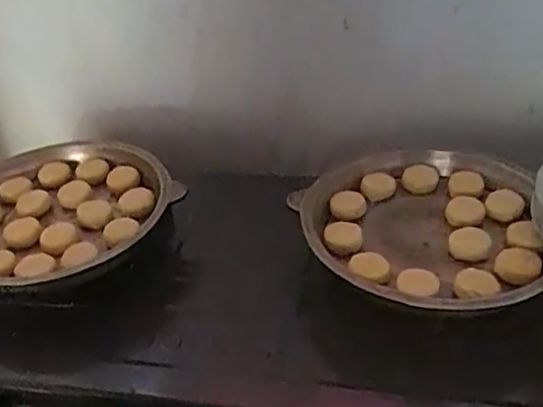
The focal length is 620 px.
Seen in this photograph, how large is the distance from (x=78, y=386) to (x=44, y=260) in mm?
134

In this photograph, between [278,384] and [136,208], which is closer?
[278,384]

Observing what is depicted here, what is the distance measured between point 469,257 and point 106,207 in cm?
39.6

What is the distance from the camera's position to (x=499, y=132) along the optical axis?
2.880 feet

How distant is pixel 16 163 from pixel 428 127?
552mm

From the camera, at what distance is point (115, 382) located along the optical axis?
22.63 inches

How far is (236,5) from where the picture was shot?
80.1 centimetres

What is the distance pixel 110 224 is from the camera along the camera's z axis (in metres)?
0.693

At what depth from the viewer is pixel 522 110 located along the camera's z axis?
779 millimetres

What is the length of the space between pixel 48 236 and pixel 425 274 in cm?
40.6

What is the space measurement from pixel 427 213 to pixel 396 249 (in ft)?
0.179

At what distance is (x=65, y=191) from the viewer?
0.732m

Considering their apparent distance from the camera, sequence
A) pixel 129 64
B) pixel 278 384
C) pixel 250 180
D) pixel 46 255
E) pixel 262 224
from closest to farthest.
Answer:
pixel 278 384, pixel 46 255, pixel 262 224, pixel 250 180, pixel 129 64

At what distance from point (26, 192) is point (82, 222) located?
92mm

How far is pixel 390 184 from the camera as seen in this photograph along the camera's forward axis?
70.2 cm

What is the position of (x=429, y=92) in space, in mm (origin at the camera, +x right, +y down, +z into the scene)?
(178, -125, 702)

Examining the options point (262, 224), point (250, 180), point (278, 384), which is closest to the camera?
point (278, 384)

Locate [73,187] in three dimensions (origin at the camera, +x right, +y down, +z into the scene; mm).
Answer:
(-238, -19, 732)

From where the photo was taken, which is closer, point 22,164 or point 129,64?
point 22,164

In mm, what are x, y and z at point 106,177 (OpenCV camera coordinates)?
(-206, -33, 765)

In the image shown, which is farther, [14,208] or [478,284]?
[14,208]

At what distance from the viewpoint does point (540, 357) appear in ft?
1.880

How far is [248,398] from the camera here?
1.809ft
